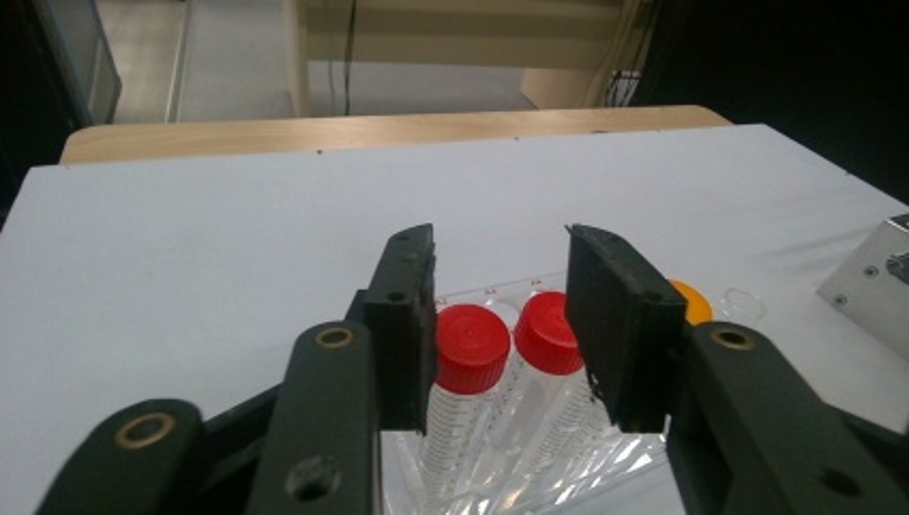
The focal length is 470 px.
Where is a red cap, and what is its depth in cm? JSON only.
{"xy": [472, 331], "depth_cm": 10.9}
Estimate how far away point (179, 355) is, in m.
0.239
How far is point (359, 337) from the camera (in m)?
0.071
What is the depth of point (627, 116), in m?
0.626
